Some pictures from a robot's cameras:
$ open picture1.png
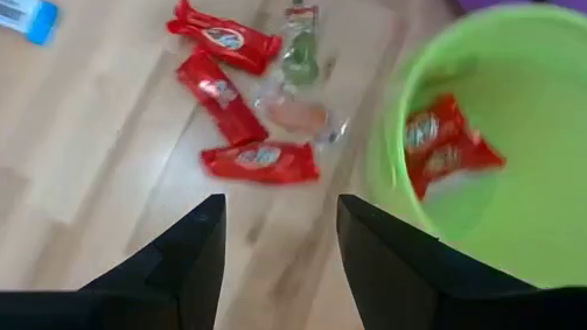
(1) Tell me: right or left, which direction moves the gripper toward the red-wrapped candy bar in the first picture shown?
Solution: Right
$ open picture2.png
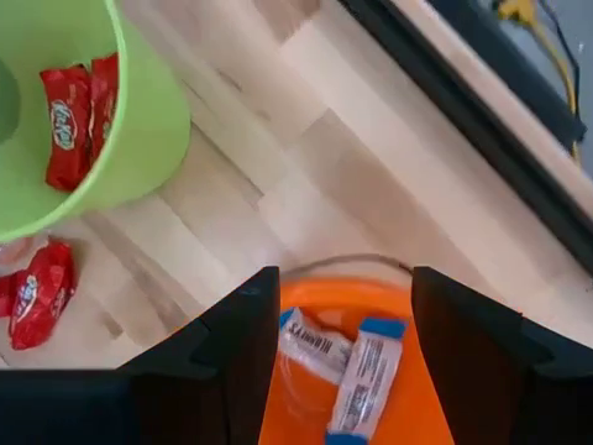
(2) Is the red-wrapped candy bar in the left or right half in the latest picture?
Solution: Left
